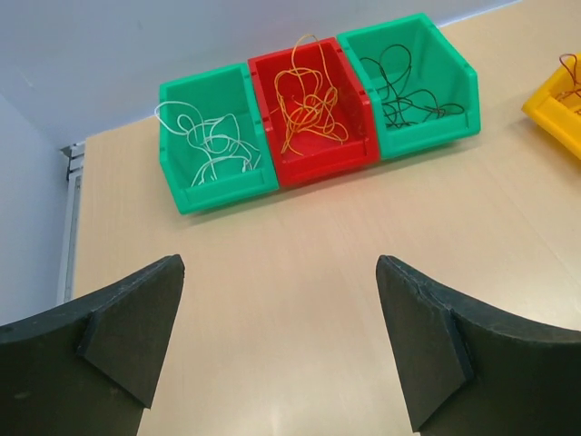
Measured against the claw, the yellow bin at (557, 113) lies right.
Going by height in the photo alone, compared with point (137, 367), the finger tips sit higher.
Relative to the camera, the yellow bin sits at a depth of 0.388 meters.
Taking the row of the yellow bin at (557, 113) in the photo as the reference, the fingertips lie below it.
